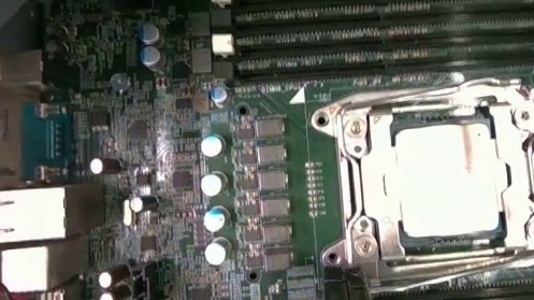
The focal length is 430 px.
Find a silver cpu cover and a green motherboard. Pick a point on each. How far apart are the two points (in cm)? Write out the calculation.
Silver cpu cover: at (443, 175), depth ~ 16.6 cm
Green motherboard: at (130, 112), depth ~ 17.4 cm
Gap across the image ~ 12.8 cm
Depth gap = 17.4 - 16.6 = 0.8 cm
Distance = sqrt(gap across the image**2 + depth gap**2) = sqrt(12.8**2 + 0.8**2) = 12.8 cm
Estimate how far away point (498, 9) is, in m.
0.18
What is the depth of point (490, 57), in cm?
17.8
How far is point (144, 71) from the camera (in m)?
0.18
